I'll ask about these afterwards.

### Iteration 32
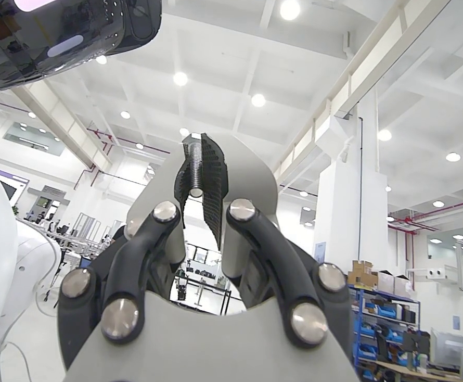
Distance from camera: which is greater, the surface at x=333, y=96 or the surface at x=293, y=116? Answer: Looks like the surface at x=293, y=116.
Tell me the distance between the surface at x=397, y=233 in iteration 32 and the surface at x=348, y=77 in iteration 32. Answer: Approximately 6.19 m.
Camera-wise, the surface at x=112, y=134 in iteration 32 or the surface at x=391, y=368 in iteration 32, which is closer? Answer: Should be the surface at x=391, y=368 in iteration 32.

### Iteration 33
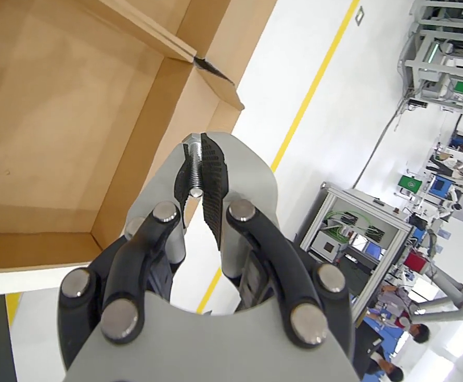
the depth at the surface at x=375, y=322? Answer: 3.18 m, roughly.
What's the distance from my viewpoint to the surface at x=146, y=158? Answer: I'd estimate 0.35 m.
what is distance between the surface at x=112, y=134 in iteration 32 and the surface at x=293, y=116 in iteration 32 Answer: Straight line: 5.25 m.

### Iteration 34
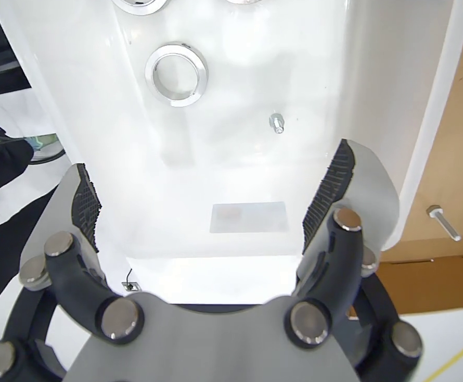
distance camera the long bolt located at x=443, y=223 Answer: Maybe 0.27 m.
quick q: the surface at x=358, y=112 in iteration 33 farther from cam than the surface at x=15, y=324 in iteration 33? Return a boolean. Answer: true

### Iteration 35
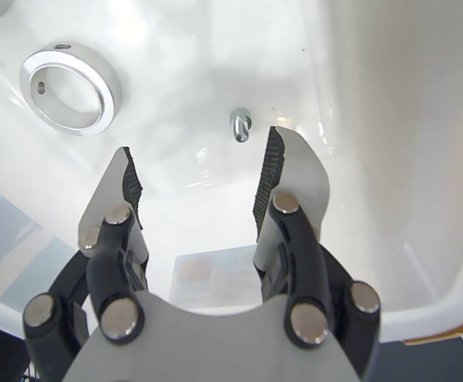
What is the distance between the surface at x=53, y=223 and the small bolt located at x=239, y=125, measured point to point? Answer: 0.20 m or so.
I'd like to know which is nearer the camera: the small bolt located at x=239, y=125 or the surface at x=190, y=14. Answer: The surface at x=190, y=14 is closer.

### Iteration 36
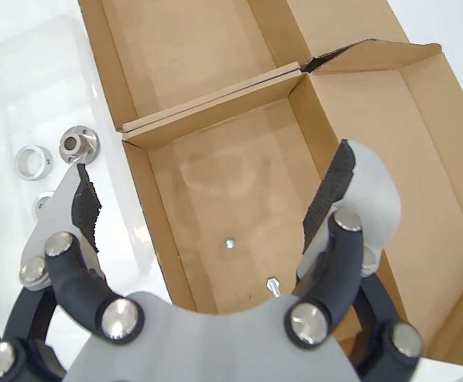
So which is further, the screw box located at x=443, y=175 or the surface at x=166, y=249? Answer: The screw box located at x=443, y=175, by depth.
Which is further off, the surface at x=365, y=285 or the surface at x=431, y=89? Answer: The surface at x=431, y=89 is farther.
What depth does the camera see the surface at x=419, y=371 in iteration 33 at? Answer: 5.44 m, roughly.

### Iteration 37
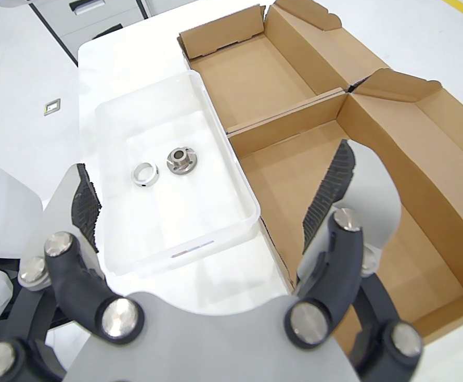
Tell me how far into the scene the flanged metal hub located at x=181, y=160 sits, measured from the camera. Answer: Close to 0.43 m.
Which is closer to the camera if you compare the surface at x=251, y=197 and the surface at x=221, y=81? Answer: Closer: the surface at x=251, y=197
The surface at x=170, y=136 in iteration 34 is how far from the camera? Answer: Around 0.23 m.
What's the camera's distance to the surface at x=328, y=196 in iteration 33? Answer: I'd say 2.99 m.
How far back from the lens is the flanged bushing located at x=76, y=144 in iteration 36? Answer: Approximately 0.32 m.
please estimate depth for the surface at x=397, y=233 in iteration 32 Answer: It's 8.27 m away.
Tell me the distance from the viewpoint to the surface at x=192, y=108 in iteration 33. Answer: Close to 0.38 m.
